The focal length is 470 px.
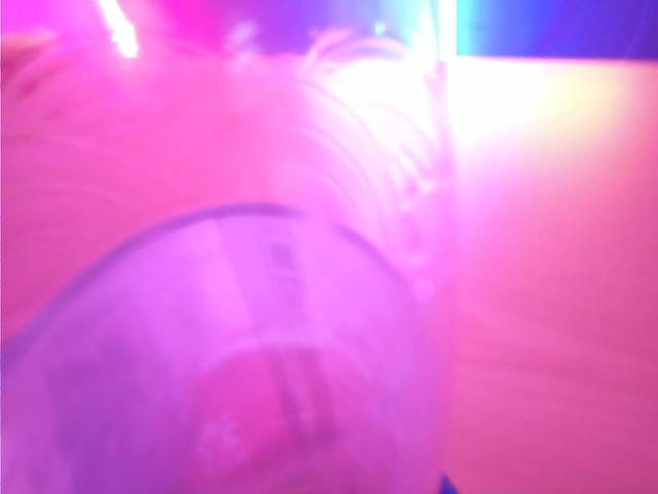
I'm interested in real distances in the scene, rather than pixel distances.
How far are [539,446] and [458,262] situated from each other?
12.8 centimetres

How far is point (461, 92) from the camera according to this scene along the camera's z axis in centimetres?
49.6

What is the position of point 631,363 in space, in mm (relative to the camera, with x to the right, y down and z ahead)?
(157, 63, 249)

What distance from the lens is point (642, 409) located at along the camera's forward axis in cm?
23.0

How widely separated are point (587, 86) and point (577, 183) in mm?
159

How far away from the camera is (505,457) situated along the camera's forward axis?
0.23 metres

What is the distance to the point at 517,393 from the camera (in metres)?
0.25

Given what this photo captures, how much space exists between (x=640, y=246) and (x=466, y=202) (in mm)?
119

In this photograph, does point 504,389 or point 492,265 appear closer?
point 504,389

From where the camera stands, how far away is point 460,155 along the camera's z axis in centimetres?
41.4

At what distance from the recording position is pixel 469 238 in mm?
339

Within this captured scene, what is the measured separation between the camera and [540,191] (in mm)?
361

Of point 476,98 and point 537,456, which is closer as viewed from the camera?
point 537,456

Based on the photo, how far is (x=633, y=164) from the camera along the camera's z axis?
14.41 inches

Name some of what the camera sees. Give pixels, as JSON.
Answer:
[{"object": "blurred bottle", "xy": [258, 341]}]

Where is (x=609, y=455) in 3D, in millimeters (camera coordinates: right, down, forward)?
(128, 98, 218)

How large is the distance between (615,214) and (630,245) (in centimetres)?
3.1

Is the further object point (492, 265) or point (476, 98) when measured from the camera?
point (476, 98)
